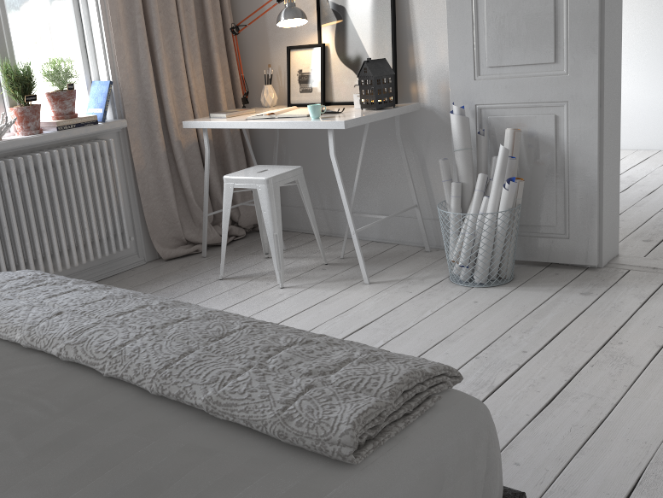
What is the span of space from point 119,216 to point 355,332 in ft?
5.42

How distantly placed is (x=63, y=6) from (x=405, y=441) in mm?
3414

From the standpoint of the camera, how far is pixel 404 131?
400 cm

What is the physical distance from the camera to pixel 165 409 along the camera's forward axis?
52.2 inches

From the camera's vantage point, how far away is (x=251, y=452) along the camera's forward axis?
3.90 feet

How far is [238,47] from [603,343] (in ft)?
8.63

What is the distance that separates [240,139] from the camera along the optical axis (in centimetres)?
455

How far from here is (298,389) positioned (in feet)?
4.16

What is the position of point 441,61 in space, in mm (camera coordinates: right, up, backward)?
(544, 925, -3760)

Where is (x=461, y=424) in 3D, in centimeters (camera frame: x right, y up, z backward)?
(22, -29, -128)

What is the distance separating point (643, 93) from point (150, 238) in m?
4.14

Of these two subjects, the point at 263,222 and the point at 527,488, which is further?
the point at 263,222

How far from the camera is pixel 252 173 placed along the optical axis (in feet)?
12.2

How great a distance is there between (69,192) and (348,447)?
297 cm

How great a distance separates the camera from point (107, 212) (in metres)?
3.90

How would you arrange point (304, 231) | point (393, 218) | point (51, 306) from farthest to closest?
point (304, 231)
point (393, 218)
point (51, 306)

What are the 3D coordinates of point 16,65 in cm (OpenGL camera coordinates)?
(-155, 91, -366)

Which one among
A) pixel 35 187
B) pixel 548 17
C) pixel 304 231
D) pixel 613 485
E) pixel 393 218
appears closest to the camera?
pixel 613 485

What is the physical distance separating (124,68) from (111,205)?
0.72m

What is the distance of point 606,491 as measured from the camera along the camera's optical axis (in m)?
1.93

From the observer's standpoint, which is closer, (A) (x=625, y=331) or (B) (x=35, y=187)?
(A) (x=625, y=331)

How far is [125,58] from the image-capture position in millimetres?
3935

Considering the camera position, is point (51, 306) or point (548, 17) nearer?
point (51, 306)
